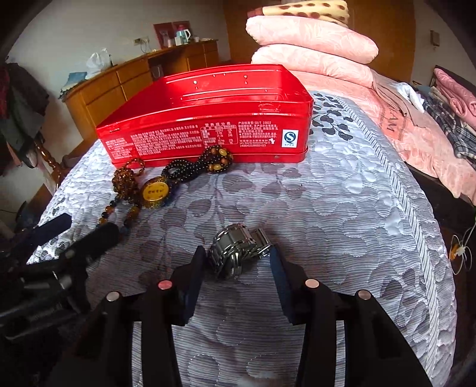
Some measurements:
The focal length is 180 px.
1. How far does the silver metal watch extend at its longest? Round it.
Somewhere around 4 centimeters.
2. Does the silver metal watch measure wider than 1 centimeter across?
Yes.
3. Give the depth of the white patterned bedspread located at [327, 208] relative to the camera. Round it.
I'd estimate 14 centimeters.
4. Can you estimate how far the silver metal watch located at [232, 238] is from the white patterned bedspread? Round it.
Close to 9 centimeters.
